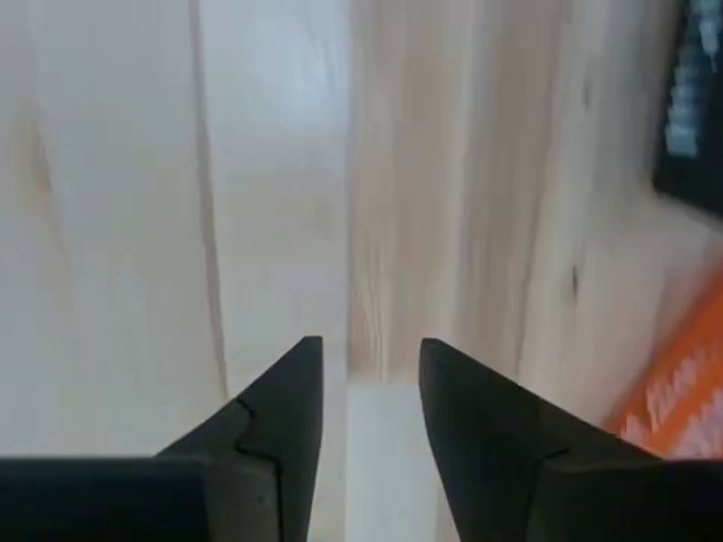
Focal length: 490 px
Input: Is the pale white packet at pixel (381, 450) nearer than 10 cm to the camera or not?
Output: No
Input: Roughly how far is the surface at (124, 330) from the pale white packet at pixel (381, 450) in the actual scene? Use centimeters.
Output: Roughly 11 cm.
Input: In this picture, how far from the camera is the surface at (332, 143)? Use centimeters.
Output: Approximately 15 cm.
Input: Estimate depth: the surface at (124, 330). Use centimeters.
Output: Looks like 14 cm.
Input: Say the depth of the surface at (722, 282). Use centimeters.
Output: 23 cm or so.
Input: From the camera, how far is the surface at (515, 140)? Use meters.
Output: Somewhere near 0.18 m.
